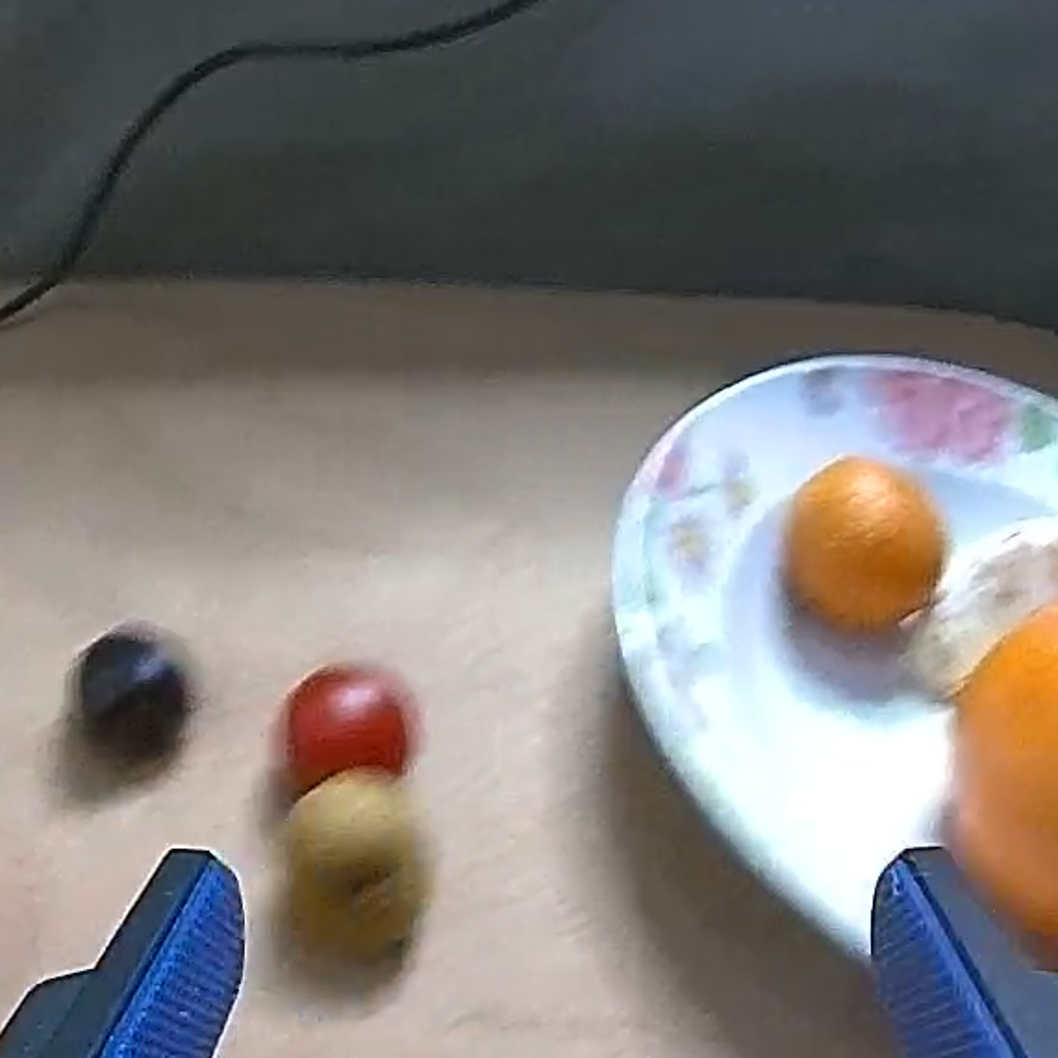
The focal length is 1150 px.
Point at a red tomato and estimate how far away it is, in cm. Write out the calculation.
Pixel: (351, 725)
Edge pixels: (282, 737), (411, 711)
Size in pixels = sqrt((411 - 282)^2 + (737 - 711)^2) = 132 px
Real size ≈ 2.3 cm
Distance from the camera = focal length * real size / size in pixels = 1150 * 2.3 / 132 = 20.0 cm
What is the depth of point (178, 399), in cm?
26.7
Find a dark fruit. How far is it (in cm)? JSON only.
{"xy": [132, 693], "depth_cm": 19.0}
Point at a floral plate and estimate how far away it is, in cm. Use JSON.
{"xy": [693, 619], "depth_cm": 21.8}
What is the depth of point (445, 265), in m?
0.32
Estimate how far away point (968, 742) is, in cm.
19.3
